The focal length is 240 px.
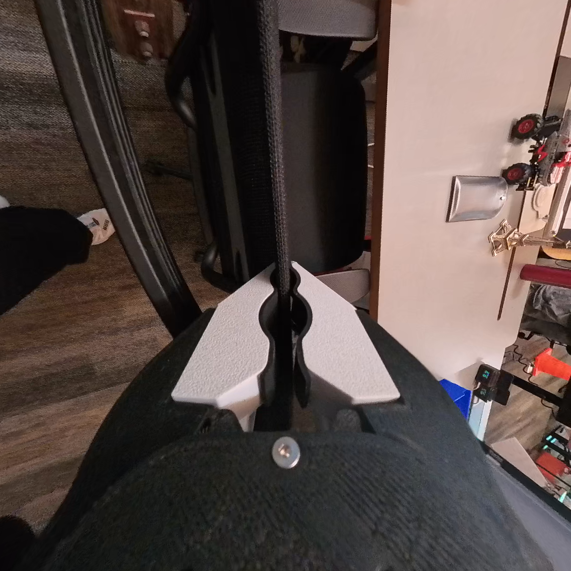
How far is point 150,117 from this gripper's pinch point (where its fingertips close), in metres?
1.126

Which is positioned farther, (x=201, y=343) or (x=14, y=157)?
(x=14, y=157)

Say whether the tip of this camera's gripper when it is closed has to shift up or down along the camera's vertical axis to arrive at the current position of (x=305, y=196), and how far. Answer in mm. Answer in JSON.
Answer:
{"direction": "up", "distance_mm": 223}

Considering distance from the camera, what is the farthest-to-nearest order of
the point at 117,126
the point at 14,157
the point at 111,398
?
1. the point at 111,398
2. the point at 14,157
3. the point at 117,126

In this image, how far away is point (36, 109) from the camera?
79.8 centimetres

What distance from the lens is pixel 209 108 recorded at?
32.2 centimetres

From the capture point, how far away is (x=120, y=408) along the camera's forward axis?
61 mm

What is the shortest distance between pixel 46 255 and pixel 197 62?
51.7 centimetres

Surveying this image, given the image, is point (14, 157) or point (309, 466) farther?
point (14, 157)

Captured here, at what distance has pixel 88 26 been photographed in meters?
0.099

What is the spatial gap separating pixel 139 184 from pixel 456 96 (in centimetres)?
74.7

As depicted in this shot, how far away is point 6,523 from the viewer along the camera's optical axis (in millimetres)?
249

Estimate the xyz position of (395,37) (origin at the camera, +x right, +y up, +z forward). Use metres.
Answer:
(0.211, 0.477, 0.460)

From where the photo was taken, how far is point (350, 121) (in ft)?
2.099

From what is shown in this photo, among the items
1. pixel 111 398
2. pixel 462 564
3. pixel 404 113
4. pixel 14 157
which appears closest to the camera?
pixel 462 564

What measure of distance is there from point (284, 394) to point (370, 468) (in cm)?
8.4

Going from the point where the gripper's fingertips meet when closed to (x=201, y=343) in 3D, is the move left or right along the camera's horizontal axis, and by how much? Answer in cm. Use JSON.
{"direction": "left", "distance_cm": 2.8}

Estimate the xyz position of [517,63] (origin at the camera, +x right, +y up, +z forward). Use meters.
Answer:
(0.585, 0.561, 0.606)

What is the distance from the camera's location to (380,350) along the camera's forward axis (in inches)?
3.06

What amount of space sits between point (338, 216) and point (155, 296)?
0.643 metres

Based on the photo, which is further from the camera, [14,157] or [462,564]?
[14,157]

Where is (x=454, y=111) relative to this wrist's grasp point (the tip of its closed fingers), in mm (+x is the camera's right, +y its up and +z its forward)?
(400, 396, 414)

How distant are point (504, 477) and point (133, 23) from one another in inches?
59.20

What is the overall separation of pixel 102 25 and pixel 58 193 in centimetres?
109.9

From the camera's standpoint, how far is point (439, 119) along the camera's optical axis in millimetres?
556

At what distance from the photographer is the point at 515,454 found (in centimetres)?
269.5

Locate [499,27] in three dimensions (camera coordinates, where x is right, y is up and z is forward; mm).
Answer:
(493, 596, 552)
